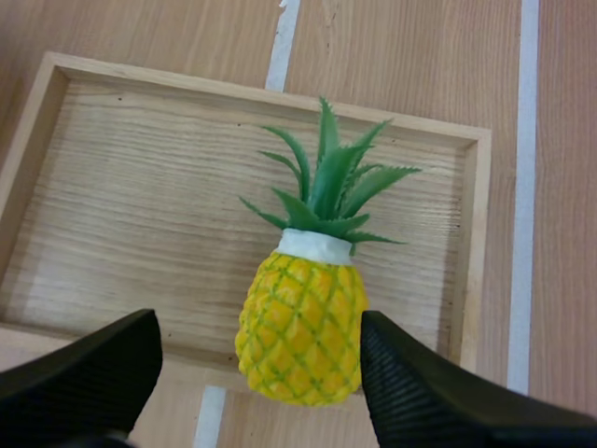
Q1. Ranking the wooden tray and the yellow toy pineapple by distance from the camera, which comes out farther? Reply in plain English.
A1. I think the wooden tray.

